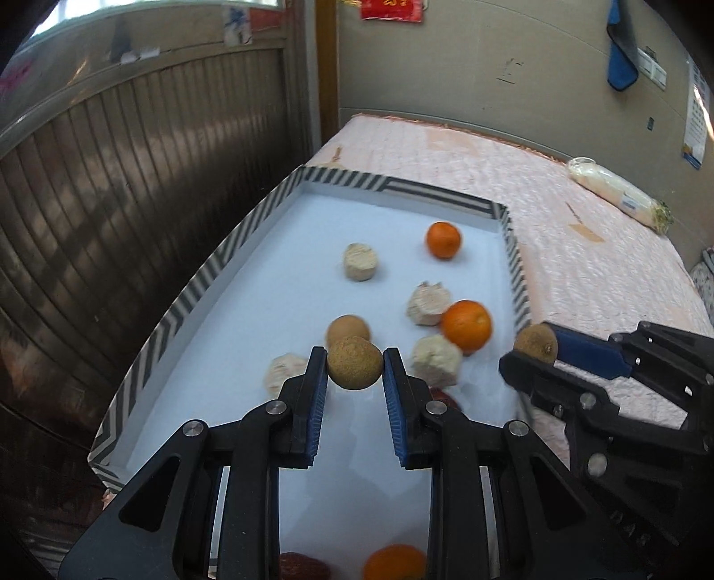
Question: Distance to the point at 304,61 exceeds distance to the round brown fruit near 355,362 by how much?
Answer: 38 centimeters

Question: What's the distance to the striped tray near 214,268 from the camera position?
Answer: 19 centimeters

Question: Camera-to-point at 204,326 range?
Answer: 18 centimeters

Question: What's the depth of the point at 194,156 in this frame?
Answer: 31 centimeters

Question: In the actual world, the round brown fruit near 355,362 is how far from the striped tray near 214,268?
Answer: 14 centimeters

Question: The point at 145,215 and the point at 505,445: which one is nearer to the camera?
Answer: The point at 505,445

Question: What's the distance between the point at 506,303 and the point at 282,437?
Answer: 19 centimeters

